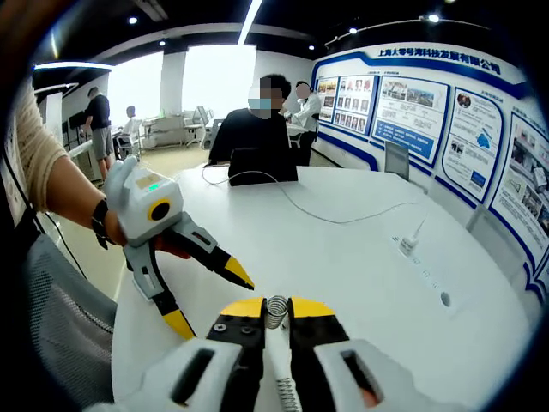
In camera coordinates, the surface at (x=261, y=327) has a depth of 3 in.
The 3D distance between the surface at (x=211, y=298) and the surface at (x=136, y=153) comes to 172 in.
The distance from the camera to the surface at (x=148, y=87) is 102 in.
